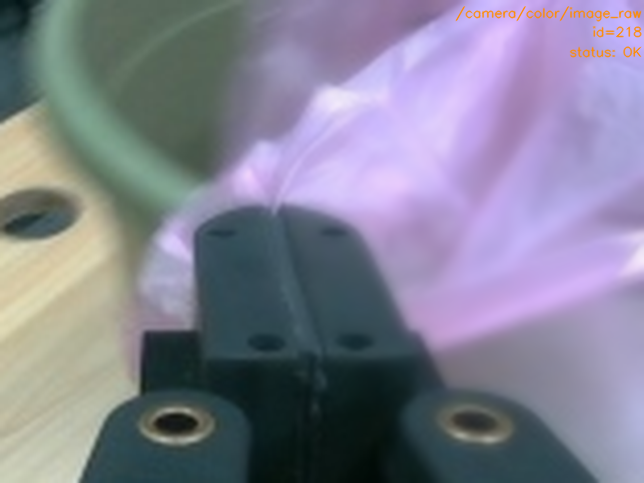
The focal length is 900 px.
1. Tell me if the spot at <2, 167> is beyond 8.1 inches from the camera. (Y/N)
Y
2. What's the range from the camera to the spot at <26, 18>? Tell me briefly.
Roughly 86.2 inches.
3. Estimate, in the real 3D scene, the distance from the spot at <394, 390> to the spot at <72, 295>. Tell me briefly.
Close to 14.2 inches.
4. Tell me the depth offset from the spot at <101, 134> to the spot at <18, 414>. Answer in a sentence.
The spot at <18, 414> sits 7.8 inches further back.
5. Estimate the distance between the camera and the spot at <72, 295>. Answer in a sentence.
The spot at <72, 295> sits about 16.6 inches away.
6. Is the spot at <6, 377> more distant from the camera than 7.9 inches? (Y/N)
Y
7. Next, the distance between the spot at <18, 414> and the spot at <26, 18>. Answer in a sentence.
That's roughly 80.1 inches.
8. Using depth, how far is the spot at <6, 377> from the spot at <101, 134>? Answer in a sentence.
I get 9.7 inches.
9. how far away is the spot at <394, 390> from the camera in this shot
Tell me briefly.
Approximately 3.3 inches.
